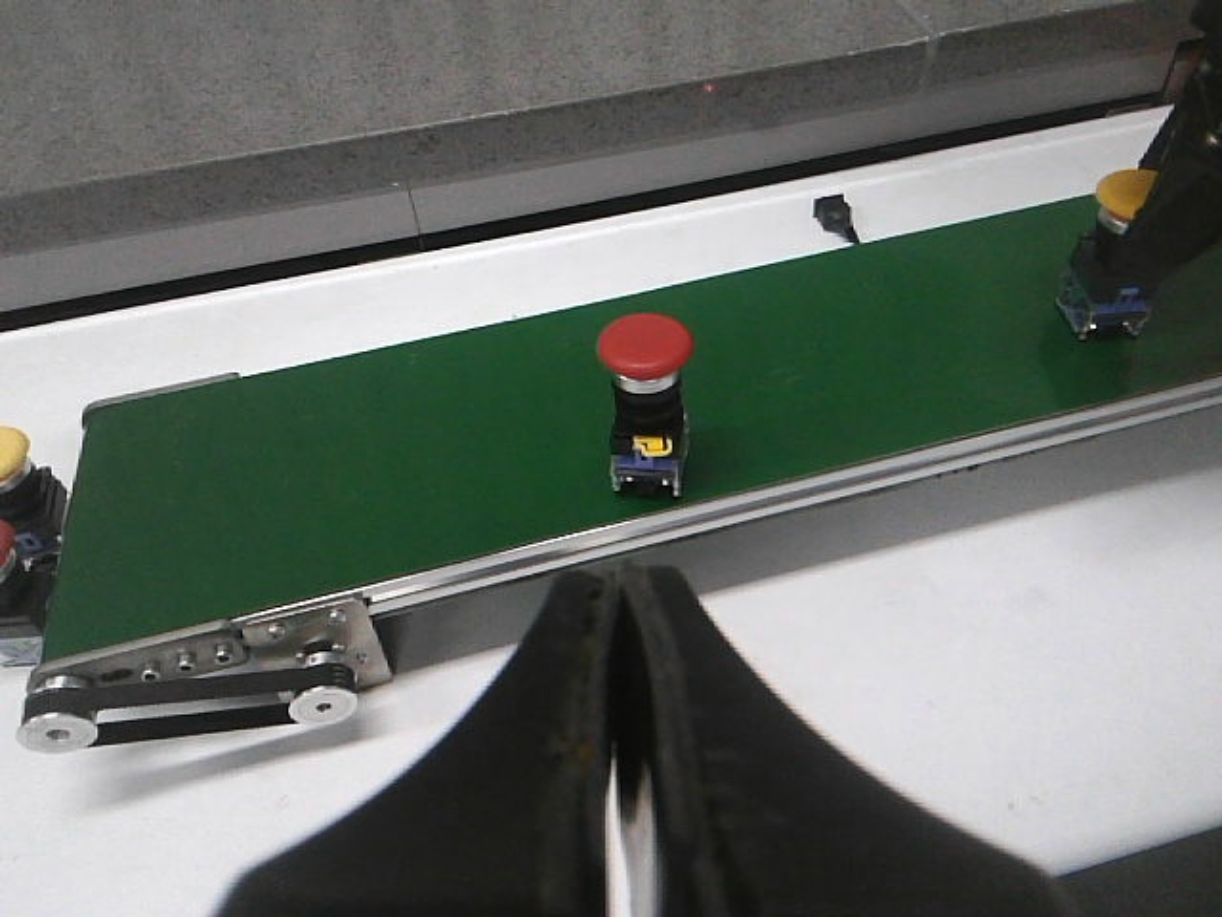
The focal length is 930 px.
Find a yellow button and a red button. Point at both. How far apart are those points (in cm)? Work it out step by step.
Yellow button: pixel (1121, 191), depth ≈ 41.3 cm
Red button: pixel (642, 344), depth ≈ 35.4 cm
Offset in the image plane ≈ 22.3 cm
Depth offset = 41.3 − 35.4 = 5.9 cm
Total distance = √(offset in the image plane² + depth offset²) = √(22.3² + 5.9²) = 23.1 cm
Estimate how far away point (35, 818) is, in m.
0.40
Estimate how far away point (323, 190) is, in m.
0.62
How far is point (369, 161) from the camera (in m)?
0.61
